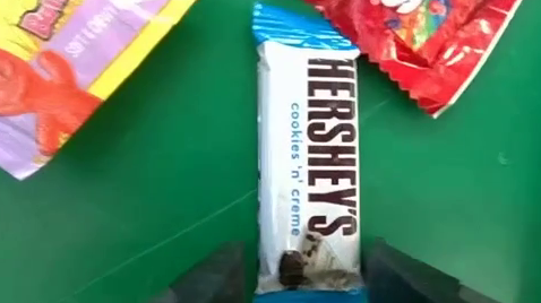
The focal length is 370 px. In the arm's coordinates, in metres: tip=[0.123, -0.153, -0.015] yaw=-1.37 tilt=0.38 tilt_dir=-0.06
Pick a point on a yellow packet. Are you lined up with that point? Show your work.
Yellow packet: at (28, 66)
Spot straight below the gripper: (306, 253)
Gap right in the picture ≈ -0.066 m
Gap up in the picture ≈ 0.045 m
Picture right, in the arm's axes = (cos(yaw), sin(yaw)) = (cos(-1.37), sin(-1.37)) = (0.199, -0.980)
Picture up, in the arm's axes = (-sin(yaw), cos(yaw)) = (0.980, 0.199)
Move = gap right × picture right + gap up × picture up = -0.066 × (0.199, -0.980) + 0.045 × (0.980, 0.199) = (0.031, 0.074) m
New position = tip + move = (0.123, -0.153) + (0.031, 0.074) = (0.154, -0.079) m
Length of the move = √(0.031² + 0.074²) = 0.080 m
Lined up (within 0.02 m)? 0.080 ≥ 0.02, so no
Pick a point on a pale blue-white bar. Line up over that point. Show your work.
Pale blue-white bar: at (308, 157)
Spot straight below the gripper: (306, 253)
Gap right in the picture ≈ -0.003 m
Gap up in the picture ≈ 0.027 m
Picture right, in the arm's axes = (cos(yaw), sin(yaw)) = (cos(-1.37), sin(-1.37)) = (0.199, -0.980)
Picture up, in the arm's axes = (-sin(yaw), cos(yaw)) = (0.980, 0.199)
Move = gap right × picture right + gap up × picture up = -0.003 × (0.199, -0.980) + 0.027 × (0.980, 0.199) = (0.026, 0.008) m
New position = tip + move = (0.123, -0.153) + (0.026, 0.008) = (0.149, -0.145) m
Length of the move = √(0.026² + 0.008²) = 0.027 m
Lined up to begin with (within 0.02 m)? 0.027 ≥ 0.02, so no
